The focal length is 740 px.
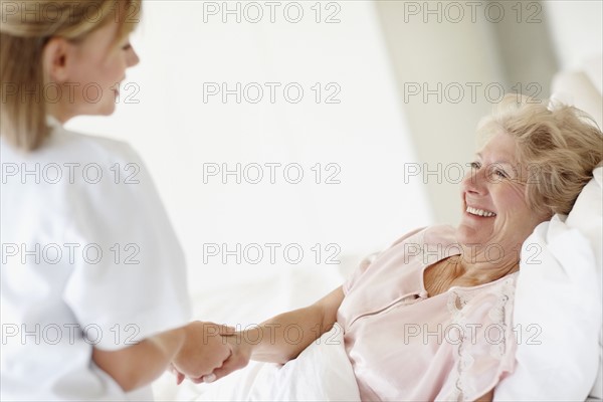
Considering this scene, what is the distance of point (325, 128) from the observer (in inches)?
144

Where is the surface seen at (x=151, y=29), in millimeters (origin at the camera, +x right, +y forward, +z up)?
(-694, 3420, 791)

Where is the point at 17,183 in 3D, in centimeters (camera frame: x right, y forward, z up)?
(-42, 109, 3)

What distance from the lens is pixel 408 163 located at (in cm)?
359

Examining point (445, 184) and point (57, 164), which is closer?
point (57, 164)

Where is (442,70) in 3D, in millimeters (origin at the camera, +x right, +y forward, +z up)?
(701, 3680, 646)

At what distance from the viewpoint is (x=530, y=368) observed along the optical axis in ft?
4.80

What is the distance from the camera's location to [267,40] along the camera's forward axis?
361 centimetres

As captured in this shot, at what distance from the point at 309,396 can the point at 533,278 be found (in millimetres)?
554

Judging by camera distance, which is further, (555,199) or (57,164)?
(555,199)

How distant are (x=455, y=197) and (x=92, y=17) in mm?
2926

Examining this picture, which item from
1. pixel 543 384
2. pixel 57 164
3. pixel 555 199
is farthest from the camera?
pixel 555 199

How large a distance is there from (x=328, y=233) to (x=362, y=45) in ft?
3.11

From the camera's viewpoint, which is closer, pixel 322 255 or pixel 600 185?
pixel 600 185

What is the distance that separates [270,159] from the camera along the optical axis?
3.67 meters

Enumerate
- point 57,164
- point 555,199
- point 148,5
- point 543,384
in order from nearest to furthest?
point 57,164 < point 543,384 < point 555,199 < point 148,5

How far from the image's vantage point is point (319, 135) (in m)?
3.67

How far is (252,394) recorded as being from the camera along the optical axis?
177 cm

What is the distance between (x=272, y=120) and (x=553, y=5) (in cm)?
139

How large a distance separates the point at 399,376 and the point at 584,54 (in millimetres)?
2143

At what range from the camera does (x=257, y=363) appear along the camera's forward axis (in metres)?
1.95

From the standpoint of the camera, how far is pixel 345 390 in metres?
1.65

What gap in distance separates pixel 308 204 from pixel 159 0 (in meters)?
1.21
